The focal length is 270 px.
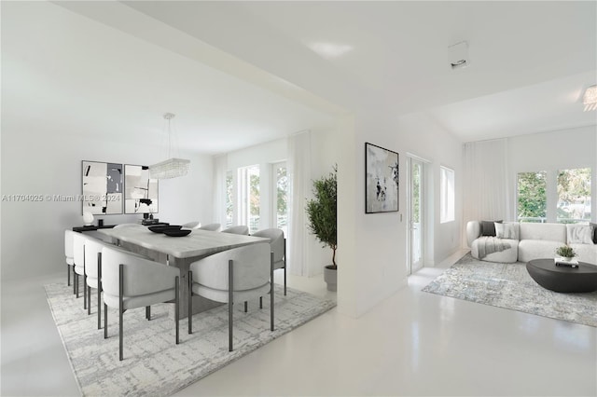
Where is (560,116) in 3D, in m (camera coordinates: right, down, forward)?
(4.60, -1.45, 4.77)

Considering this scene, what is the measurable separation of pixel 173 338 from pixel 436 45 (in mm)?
3315

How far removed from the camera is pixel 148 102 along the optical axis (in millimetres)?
3400

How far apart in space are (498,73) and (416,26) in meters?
1.17

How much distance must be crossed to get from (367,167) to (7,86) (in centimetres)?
401

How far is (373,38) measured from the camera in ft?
6.88

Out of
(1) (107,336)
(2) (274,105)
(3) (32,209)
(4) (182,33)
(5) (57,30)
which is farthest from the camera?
(3) (32,209)

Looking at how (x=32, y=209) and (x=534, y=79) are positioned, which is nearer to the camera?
(x=534, y=79)

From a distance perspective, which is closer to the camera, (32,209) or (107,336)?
(107,336)

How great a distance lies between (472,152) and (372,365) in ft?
21.7

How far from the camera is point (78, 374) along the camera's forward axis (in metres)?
1.91

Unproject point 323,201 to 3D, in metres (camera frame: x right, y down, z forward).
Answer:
(0.35, 0.05, 3.85)

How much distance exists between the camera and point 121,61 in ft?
7.97

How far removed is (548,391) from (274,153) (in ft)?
15.7

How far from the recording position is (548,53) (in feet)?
7.28

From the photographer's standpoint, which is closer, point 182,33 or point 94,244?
point 182,33

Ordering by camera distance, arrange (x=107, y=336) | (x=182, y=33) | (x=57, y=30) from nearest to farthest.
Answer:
(x=182, y=33)
(x=57, y=30)
(x=107, y=336)

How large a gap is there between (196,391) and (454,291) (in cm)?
339

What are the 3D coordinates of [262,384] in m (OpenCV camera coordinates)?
(-0.24, 1.25, 1.83)

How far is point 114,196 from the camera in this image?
5.38 meters

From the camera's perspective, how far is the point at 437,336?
247cm

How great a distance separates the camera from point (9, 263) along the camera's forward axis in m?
4.36

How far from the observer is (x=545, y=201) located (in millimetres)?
5934
